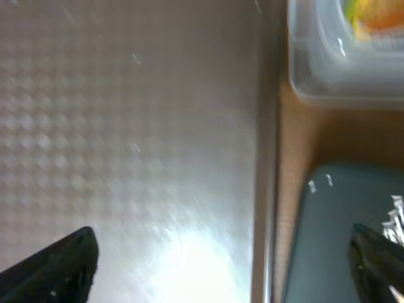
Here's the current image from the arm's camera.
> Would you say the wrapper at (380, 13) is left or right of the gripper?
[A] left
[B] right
B
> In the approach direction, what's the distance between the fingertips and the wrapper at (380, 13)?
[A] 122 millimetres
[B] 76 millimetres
A
